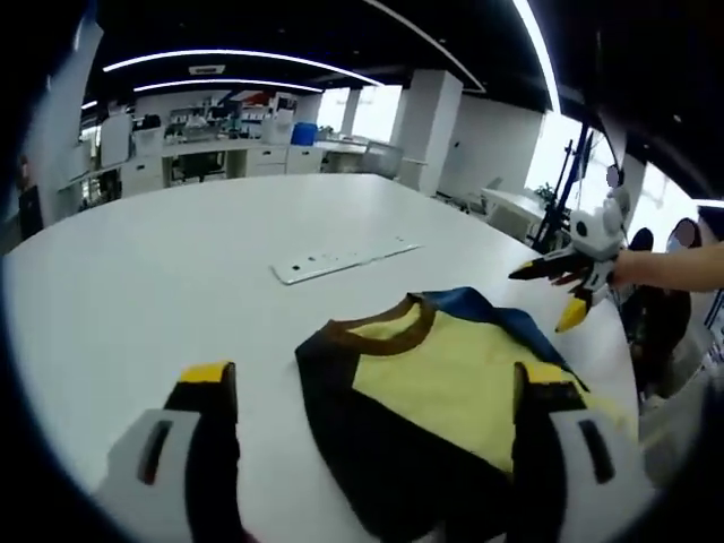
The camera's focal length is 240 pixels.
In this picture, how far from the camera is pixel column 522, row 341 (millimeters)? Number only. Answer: 263
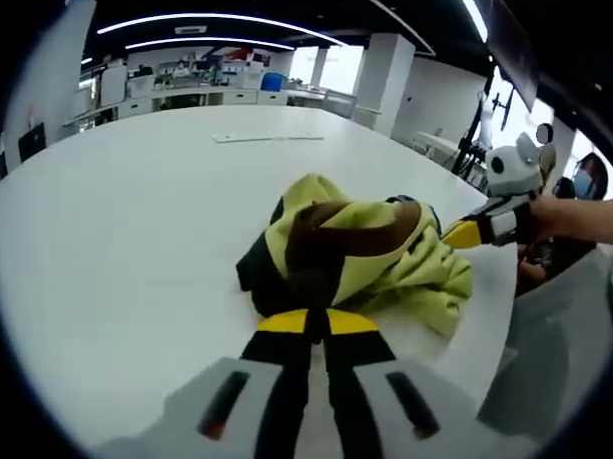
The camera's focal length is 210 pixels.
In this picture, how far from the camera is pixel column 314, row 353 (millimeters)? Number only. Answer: 128
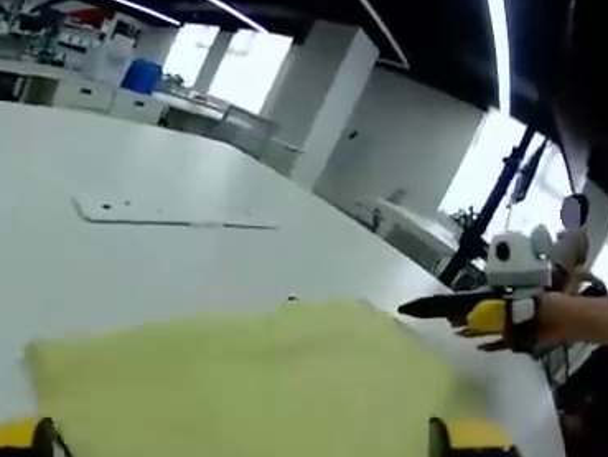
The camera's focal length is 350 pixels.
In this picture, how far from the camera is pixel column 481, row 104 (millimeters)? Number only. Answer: 4543
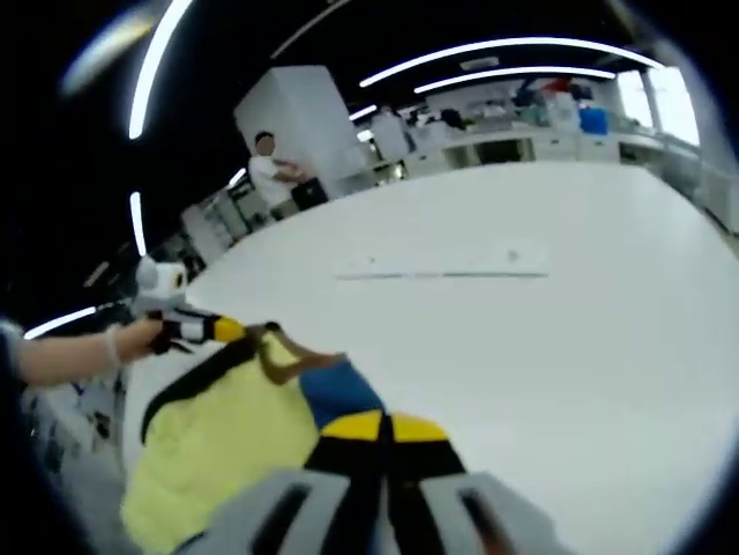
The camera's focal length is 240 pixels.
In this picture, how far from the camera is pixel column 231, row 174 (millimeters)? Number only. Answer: 4210
